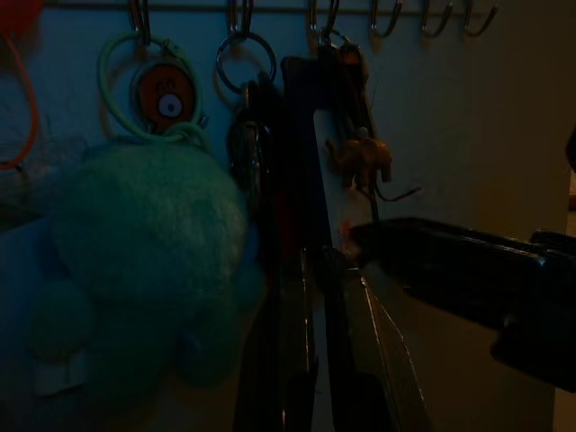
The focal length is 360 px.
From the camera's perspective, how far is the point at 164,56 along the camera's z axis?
134mm

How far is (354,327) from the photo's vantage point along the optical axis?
0.246 feet

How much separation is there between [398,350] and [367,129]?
11.2cm

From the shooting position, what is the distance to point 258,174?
151mm

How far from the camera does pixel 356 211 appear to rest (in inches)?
6.71

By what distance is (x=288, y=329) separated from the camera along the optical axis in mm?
76

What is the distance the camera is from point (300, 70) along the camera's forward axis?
0.153 m

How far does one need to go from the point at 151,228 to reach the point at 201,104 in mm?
62

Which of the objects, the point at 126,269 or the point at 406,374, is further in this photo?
the point at 126,269

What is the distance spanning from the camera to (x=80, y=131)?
12.1cm

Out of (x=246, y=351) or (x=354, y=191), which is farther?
(x=354, y=191)

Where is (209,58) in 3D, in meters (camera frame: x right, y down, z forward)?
(-0.033, -0.066, 0.148)

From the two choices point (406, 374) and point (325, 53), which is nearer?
point (406, 374)

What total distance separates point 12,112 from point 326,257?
108mm

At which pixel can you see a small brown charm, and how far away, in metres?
[360,159], 0.158 metres

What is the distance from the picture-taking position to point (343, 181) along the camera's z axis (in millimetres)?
165

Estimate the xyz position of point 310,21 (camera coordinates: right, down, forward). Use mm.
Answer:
(10, -97, 176)
